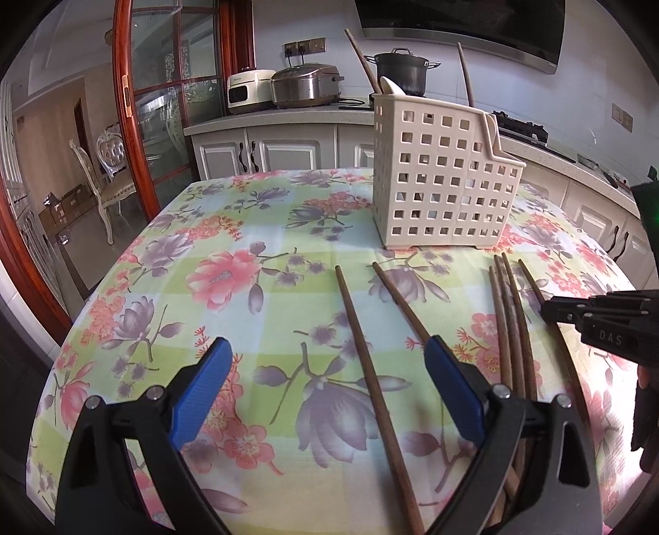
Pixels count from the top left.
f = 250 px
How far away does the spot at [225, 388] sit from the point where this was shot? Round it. 14 cm
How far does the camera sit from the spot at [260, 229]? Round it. 29 cm
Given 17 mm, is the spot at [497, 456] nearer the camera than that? nope
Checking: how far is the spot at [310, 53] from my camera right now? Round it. 100 cm
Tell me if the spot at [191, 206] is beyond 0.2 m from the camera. yep
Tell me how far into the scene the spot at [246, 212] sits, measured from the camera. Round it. 33 cm
